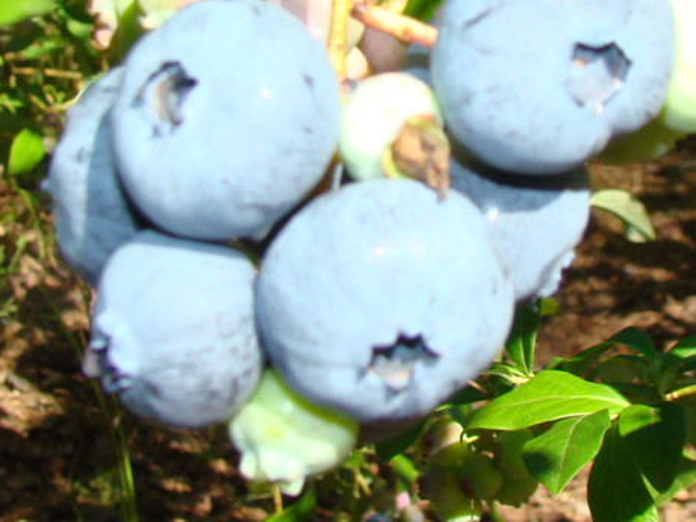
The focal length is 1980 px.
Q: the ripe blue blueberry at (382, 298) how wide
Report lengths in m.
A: 0.017 meters
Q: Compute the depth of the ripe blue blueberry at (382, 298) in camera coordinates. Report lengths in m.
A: 0.133 meters
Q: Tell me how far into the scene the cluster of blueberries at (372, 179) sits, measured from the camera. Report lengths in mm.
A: 140 millimeters
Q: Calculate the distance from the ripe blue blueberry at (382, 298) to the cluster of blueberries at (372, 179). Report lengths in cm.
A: 1.1 centimeters
